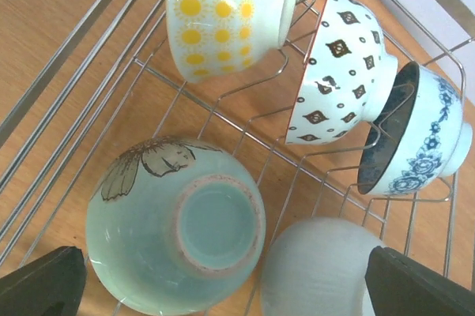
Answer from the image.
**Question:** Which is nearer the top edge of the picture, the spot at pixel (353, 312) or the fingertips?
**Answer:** the fingertips

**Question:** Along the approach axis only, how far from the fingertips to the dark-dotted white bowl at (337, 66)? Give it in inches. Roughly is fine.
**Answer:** 5 in

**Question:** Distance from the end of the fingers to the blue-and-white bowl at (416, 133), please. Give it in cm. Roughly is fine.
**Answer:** 18 cm

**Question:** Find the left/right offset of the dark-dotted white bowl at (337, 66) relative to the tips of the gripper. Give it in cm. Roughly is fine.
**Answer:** 6 cm right

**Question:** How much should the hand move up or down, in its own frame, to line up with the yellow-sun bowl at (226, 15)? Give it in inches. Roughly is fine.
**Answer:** 3 in up

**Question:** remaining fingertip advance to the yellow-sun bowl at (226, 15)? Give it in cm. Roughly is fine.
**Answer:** 11 cm

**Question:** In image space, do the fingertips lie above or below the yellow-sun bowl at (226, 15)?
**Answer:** below

